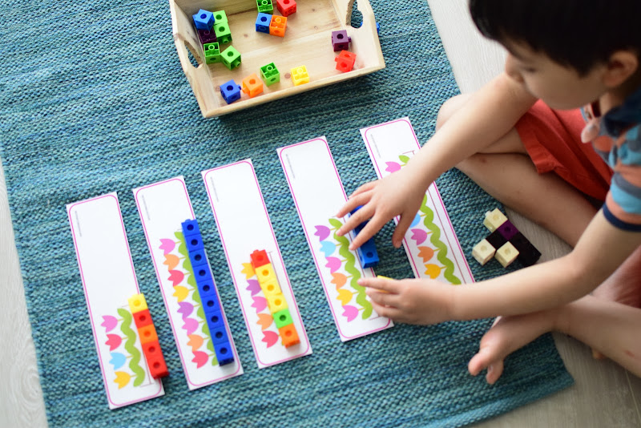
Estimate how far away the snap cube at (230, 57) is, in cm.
107.4
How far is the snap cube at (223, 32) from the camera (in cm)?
109.4
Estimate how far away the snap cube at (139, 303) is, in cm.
93.8
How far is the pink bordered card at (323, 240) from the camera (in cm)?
100.5
